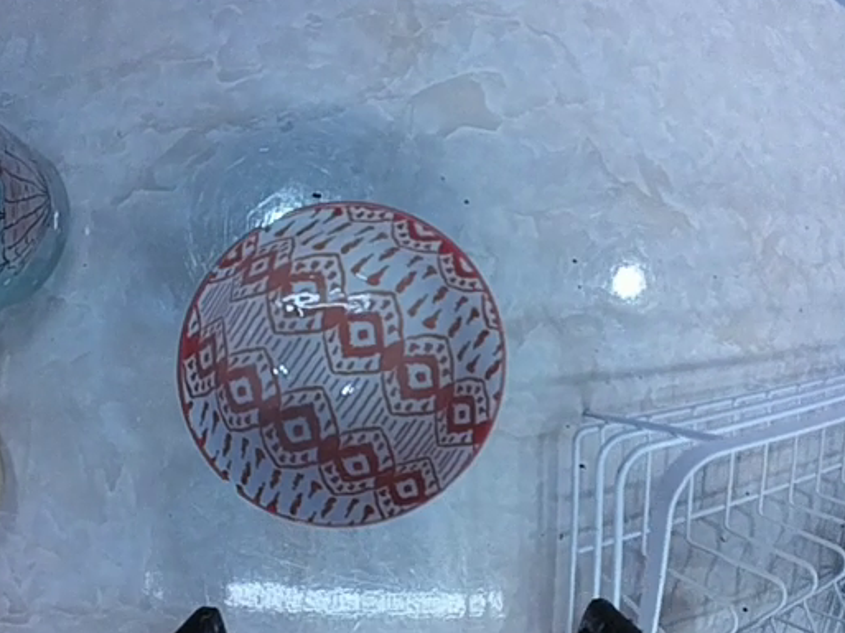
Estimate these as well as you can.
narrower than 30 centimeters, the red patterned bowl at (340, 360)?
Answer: Yep
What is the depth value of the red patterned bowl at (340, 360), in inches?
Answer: Around 9.9 inches
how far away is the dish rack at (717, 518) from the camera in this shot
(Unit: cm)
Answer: Around 31.5 centimeters
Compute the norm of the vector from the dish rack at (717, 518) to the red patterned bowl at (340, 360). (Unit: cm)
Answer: Around 25.5 centimeters
